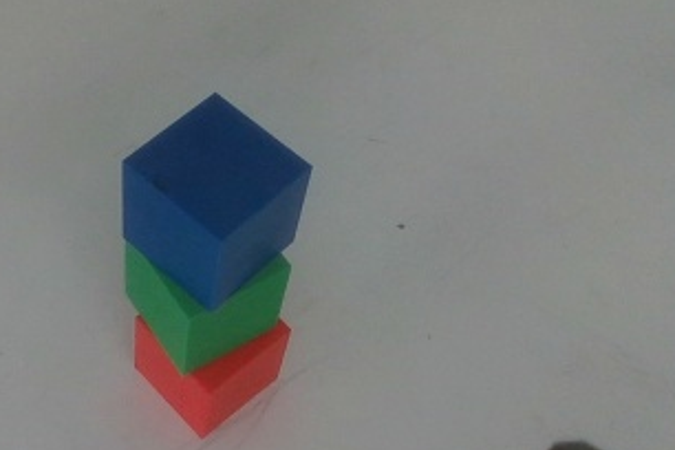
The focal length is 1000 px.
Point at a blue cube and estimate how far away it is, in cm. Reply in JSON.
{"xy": [212, 179], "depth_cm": 35.2}
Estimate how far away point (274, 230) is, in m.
0.37
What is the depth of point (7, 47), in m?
0.62
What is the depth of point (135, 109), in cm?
59.6
